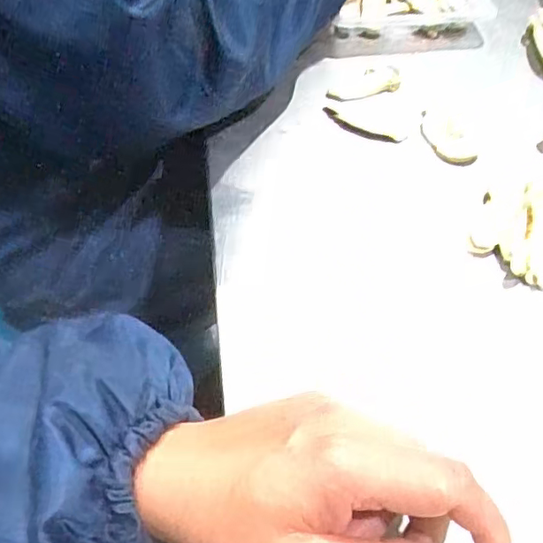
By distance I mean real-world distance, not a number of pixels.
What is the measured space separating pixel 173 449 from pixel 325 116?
279mm

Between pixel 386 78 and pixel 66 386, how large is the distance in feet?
1.143

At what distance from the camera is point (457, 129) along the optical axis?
43.5cm

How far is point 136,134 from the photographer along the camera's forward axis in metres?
0.428

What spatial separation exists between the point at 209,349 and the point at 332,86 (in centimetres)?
29.3

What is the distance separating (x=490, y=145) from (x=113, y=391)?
325 mm

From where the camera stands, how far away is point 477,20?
1.655ft

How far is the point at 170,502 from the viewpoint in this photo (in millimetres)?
234

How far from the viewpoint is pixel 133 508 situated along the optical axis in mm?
239

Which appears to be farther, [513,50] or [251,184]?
[513,50]

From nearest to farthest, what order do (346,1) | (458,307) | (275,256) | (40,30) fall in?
1. (40,30)
2. (458,307)
3. (275,256)
4. (346,1)

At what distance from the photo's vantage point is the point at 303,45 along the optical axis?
46.6 cm

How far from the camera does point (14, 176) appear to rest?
470mm

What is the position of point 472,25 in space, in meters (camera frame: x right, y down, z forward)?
(0.177, -0.216, 0.506)

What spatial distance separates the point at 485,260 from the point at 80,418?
25.9 centimetres

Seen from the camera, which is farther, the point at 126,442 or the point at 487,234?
the point at 487,234

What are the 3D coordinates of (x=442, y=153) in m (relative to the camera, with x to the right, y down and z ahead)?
(0.125, -0.086, 0.421)

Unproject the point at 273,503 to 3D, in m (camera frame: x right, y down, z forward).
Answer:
(0.001, 0.088, 0.219)

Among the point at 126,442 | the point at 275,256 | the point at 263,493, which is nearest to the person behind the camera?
the point at 263,493

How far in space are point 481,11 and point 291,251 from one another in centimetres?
29.1

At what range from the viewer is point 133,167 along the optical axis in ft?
1.513

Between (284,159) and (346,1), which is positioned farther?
(346,1)

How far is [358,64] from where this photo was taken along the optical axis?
47.4 cm
